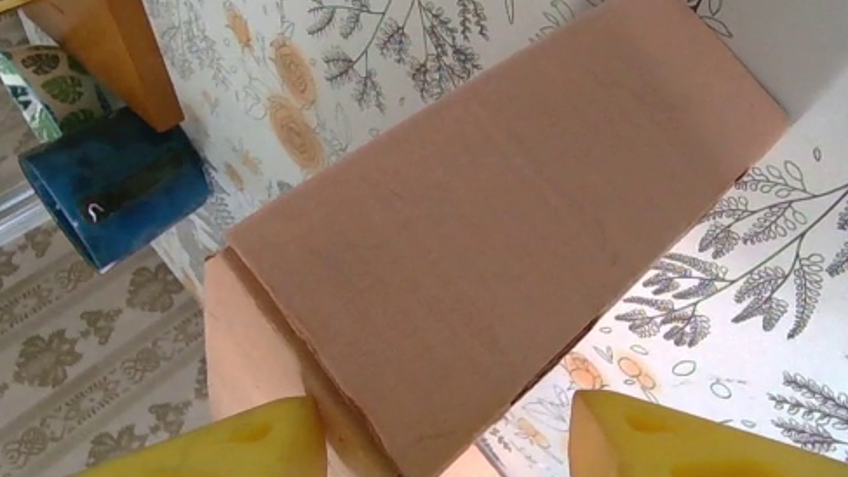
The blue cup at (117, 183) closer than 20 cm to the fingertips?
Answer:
No.
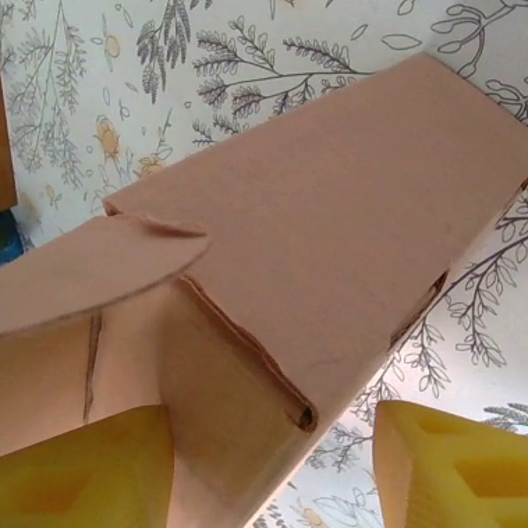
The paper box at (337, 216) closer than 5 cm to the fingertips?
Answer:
Yes.
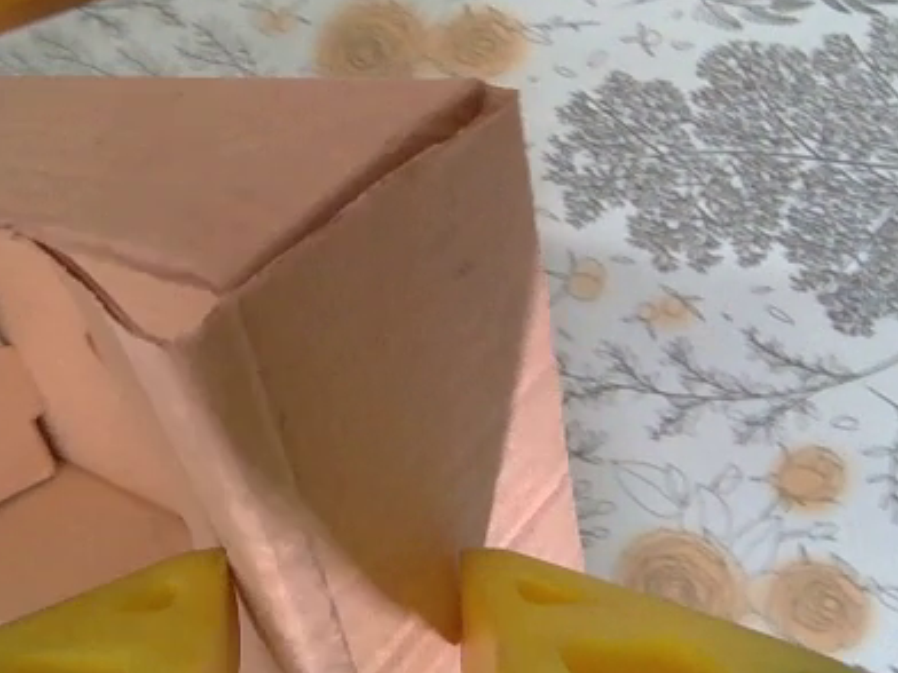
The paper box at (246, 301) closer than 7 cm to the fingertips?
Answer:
Yes.
